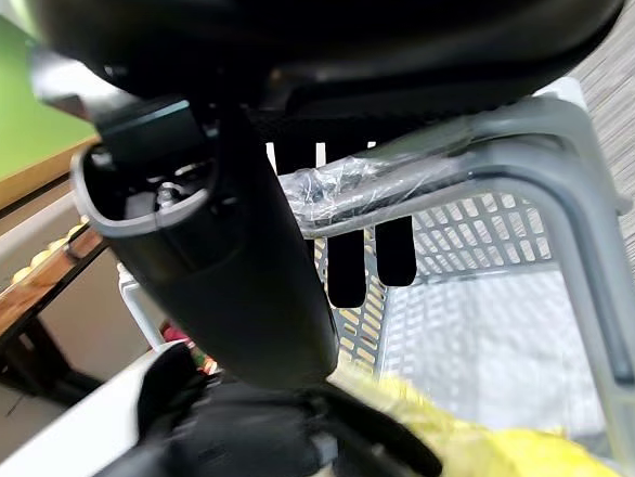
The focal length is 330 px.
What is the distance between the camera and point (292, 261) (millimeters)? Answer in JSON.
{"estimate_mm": 66}

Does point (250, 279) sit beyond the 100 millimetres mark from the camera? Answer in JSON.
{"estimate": false}

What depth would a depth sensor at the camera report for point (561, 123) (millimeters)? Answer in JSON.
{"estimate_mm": 80}

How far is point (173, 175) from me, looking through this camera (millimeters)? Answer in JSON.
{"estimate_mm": 55}

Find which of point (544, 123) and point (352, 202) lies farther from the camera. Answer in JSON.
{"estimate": "point (352, 202)"}

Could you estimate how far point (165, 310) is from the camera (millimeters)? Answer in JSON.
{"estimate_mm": 64}

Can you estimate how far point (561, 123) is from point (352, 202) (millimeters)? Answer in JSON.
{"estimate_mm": 57}

